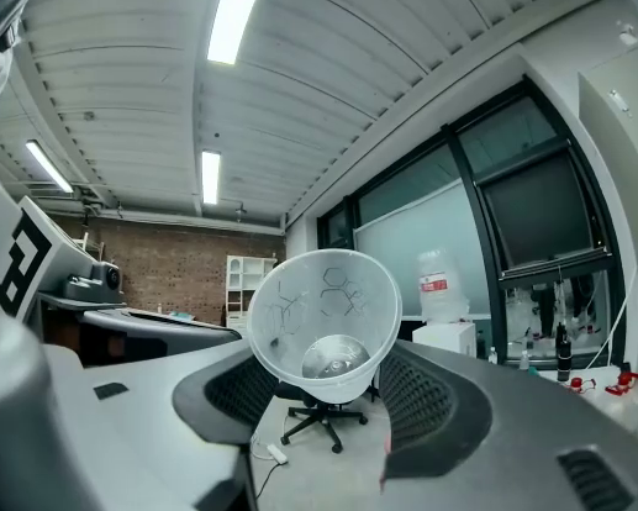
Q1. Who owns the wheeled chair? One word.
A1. Unknown.

Q2. which one closer to camera, the cup at (325,312) or point (311,133)?
A2. cup at (325,312)

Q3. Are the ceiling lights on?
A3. Yes, the ceiling lights are on.

Q4. Say which is more distant from the camera: point (242,152) or point (273,289).
A4. point (242,152)

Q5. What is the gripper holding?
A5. The gripper is holding a translucent cup with dark line drawings on it.

